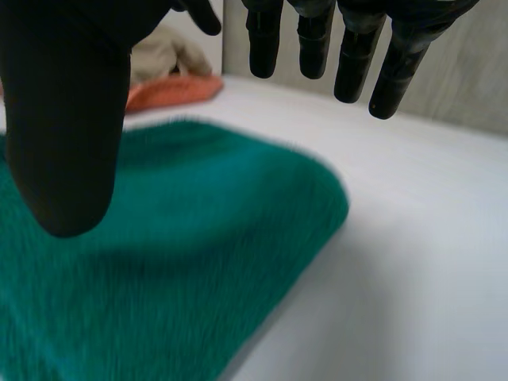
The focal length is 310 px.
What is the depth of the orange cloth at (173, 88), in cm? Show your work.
Real size: about 4.8 cm
Edge pixels: (171, 75), (176, 105)
Apparent size = sqrt((176 - 171)^2 + (105 - 75)^2) = 30 px
Depth = focal length * real size / apparent size = 310 * 4.8 / 30 = 49.6 cm
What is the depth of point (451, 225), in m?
0.25
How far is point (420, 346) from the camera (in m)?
0.15
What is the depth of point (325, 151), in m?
0.37
